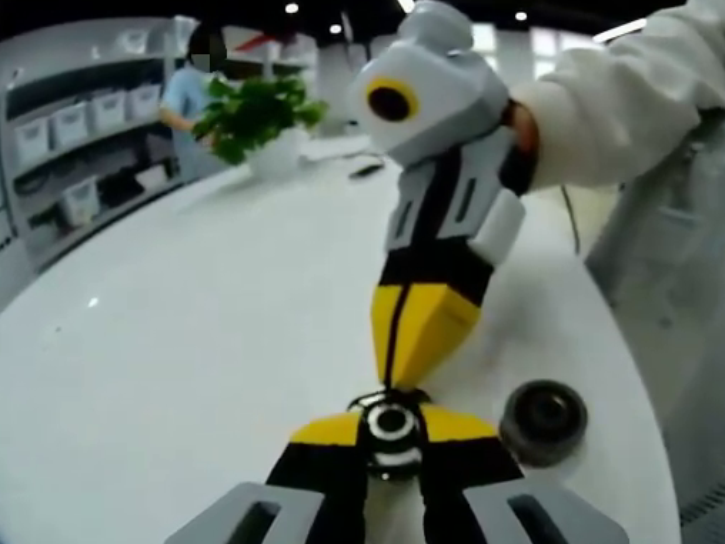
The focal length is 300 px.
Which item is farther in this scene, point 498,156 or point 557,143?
point 557,143

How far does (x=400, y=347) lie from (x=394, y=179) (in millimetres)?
499

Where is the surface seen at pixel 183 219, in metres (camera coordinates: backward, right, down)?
(-0.581, -0.397, -0.115)

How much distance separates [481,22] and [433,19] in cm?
554.8

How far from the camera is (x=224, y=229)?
455 millimetres

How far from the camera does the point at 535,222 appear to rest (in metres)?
0.330

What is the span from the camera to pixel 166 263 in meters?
0.371

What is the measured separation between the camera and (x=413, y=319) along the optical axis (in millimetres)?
124

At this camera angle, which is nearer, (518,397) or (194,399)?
(518,397)

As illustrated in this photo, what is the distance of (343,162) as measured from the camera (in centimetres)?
85.2

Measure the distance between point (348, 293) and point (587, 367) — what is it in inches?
7.33

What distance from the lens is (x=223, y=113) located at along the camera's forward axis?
2.022 ft

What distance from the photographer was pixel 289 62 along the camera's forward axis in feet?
10.304

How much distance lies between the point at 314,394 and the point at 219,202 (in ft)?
2.072

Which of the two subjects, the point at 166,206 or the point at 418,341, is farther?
the point at 166,206

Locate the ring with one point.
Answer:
(367,430)

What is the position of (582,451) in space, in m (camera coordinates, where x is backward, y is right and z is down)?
(-0.098, 0.104, 0.087)

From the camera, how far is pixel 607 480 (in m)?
0.079
